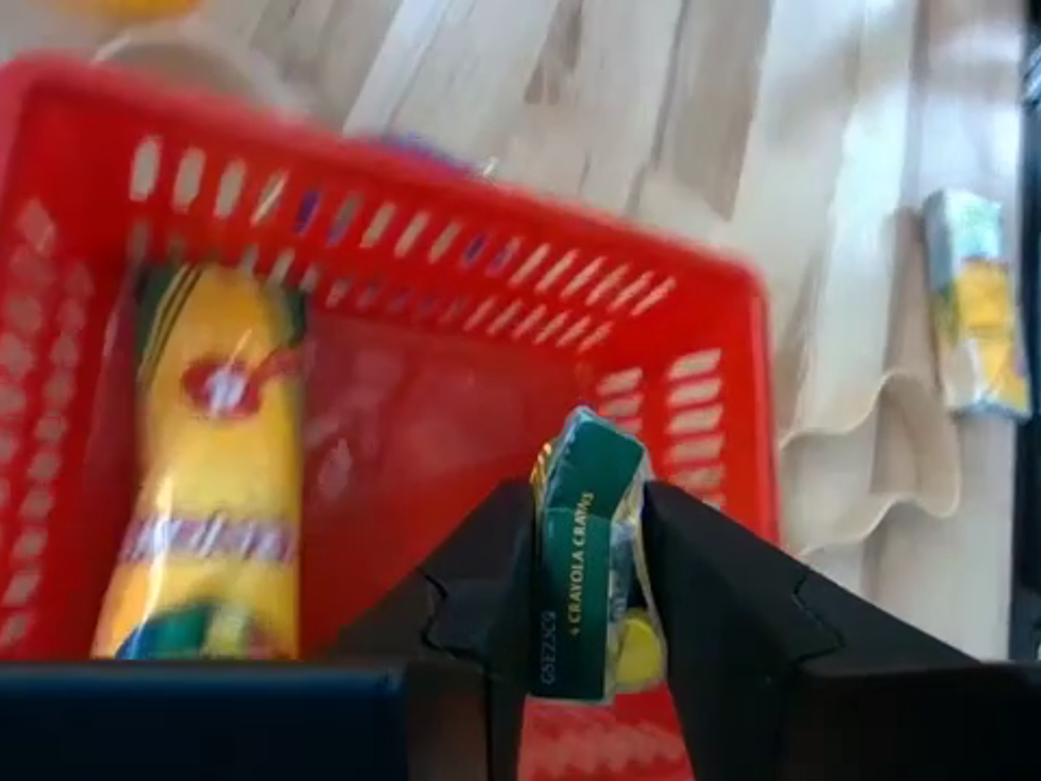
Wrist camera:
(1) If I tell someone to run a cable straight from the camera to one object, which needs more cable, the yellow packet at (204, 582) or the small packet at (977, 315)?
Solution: the small packet
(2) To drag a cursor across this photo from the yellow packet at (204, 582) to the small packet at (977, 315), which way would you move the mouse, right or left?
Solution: right
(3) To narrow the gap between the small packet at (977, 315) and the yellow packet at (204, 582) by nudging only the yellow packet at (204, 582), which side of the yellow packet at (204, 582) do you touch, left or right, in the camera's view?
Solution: left
